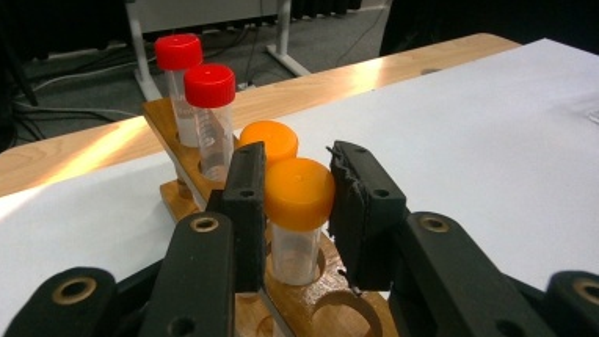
The cap @ (x=177, y=46) doesn't move. Which way, right or left, does the orange-capped tube @ (x=300, y=187) need to travel in the image to reach it?

left

Toward the orange-capped tube @ (x=300, y=187): does the cap @ (x=177, y=46) go closer to the camera or farther from the camera?

closer

When the orange-capped tube @ (x=300, y=187) is moved to the cap @ (x=177, y=46), is the motion up or down in the image?

up

Is the width of the cap @ (x=177, y=46) smaller than 2 inches?

yes

